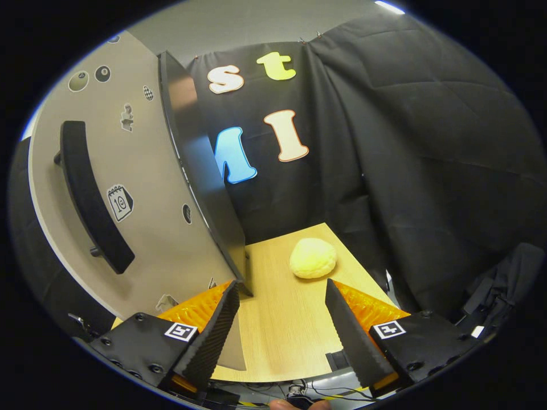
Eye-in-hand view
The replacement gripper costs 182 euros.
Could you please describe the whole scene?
A two-fingered gripper with orange and black fingers reaches over a light wooden surface with a rounded yellow object on it. To the left is a grey panel with a long black handle and several stickers. Colourful letters hang on dark cloth in the background.
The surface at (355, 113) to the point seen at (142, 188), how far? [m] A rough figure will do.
The distance of the surface at (355, 113) from the point seen at (142, 188) is about 0.83 m.
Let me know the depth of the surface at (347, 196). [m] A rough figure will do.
The distance between the lens and the surface at (347, 196) is 0.88 m.
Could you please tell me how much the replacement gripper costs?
182 euros
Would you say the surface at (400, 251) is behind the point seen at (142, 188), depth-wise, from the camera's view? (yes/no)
yes
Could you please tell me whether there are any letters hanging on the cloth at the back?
Yes, there are letters on the cloth.
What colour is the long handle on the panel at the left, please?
Black
